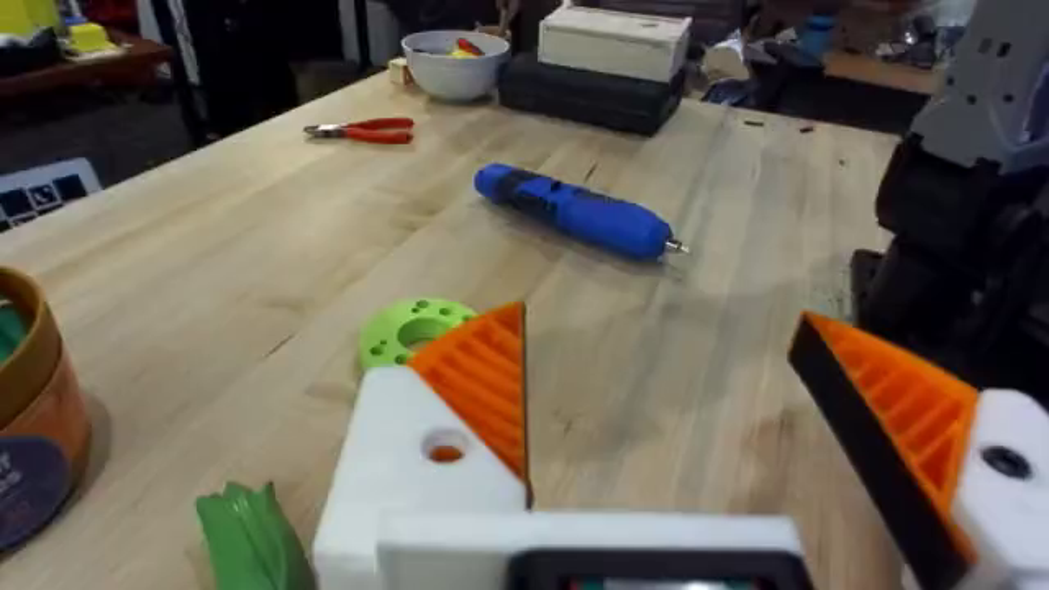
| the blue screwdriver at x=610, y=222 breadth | 4.5 cm |
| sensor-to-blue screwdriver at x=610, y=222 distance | 52.2 cm |
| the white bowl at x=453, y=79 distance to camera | 81.7 cm |
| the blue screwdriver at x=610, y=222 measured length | 21.7 cm |
